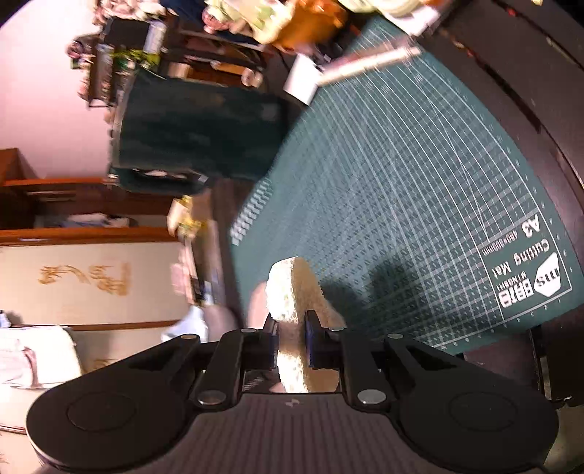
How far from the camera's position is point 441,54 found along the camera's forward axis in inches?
5.53

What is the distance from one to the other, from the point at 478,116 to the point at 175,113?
31.0 centimetres

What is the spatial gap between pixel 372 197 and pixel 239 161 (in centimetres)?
20.6

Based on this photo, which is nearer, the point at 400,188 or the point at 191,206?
the point at 400,188

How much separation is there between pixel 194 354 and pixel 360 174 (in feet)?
0.675

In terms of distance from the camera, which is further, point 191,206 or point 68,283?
point 68,283

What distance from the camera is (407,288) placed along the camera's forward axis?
19.1 cm

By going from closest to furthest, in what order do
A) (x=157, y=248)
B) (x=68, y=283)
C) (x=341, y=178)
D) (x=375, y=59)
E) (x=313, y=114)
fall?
1. (x=375, y=59)
2. (x=341, y=178)
3. (x=313, y=114)
4. (x=68, y=283)
5. (x=157, y=248)

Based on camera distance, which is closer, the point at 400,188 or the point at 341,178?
the point at 400,188

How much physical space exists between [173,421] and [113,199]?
286.2cm

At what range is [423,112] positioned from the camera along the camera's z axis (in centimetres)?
16.7

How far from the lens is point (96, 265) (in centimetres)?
151.1

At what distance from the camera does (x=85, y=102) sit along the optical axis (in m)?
1.378

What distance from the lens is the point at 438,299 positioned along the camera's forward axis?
6.59 inches

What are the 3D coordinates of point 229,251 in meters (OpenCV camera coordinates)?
(-0.125, -0.007, 0.520)

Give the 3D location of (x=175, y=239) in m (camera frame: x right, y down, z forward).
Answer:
(-0.908, -0.121, 1.935)

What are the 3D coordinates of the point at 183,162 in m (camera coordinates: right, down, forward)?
(-0.145, -0.122, 0.319)

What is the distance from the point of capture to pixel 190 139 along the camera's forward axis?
299 mm

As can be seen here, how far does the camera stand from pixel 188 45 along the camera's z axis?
127.2 centimetres

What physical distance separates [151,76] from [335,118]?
0.232m

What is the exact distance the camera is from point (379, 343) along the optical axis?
0.279 ft

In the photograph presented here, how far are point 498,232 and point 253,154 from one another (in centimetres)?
30.4

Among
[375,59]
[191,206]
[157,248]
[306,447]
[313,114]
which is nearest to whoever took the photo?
[306,447]
